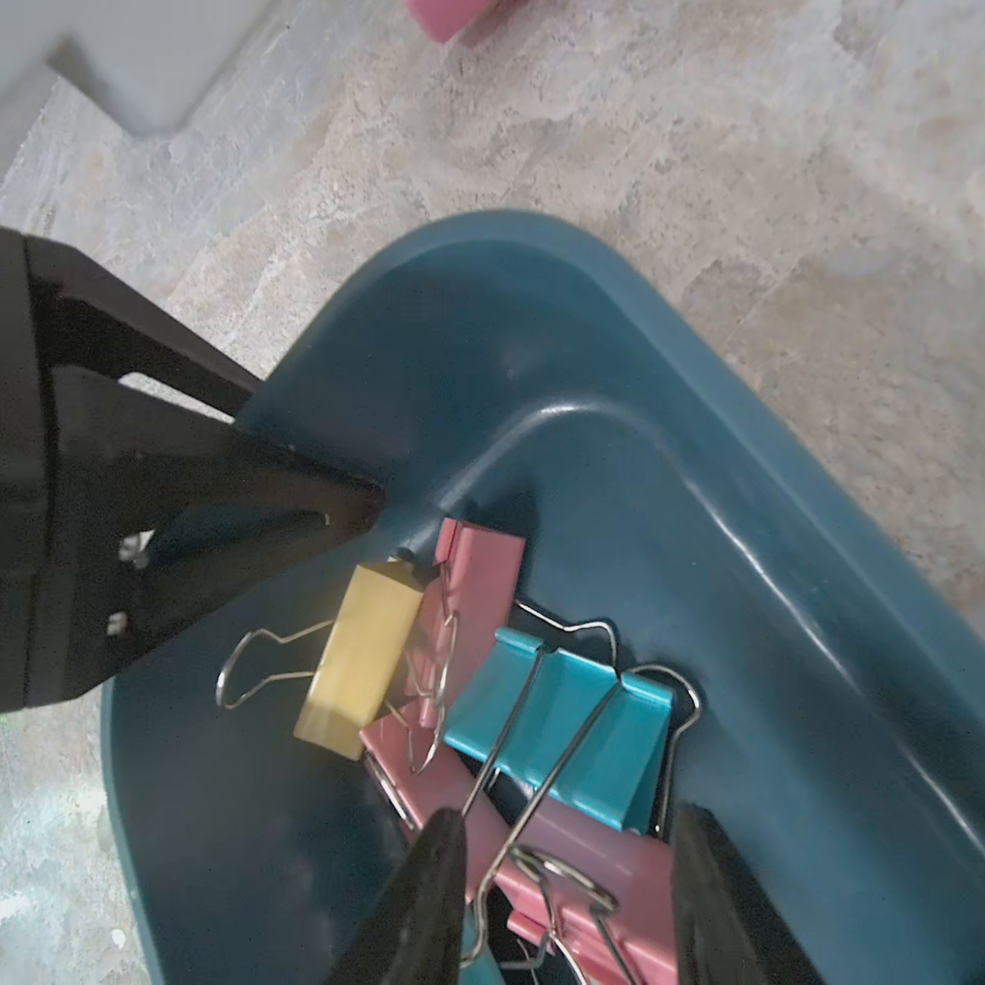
With respect to the picture, does the yellow clip at pixel (374, 622) head down or up to reach the teal clip at pixel (605, 782)?
down
Image-space vertical direction needed to move the pink clip at pixel (470, 591) onto the teal clip at pixel (605, 782): up or down?
down
In the robot's view, is the pink clip at pixel (470, 591) wider than 1 centimeter?
yes
